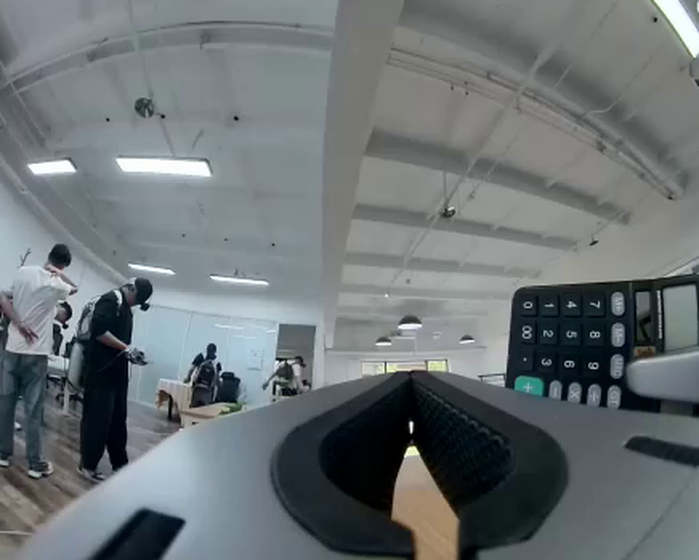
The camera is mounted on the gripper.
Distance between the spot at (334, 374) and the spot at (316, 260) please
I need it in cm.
303.1 cm
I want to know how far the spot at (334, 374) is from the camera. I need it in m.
6.428 m
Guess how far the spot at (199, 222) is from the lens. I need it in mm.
4832 mm
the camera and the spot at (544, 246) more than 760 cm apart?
nope
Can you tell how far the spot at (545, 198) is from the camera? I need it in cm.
287.9 cm
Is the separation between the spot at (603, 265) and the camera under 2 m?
nope
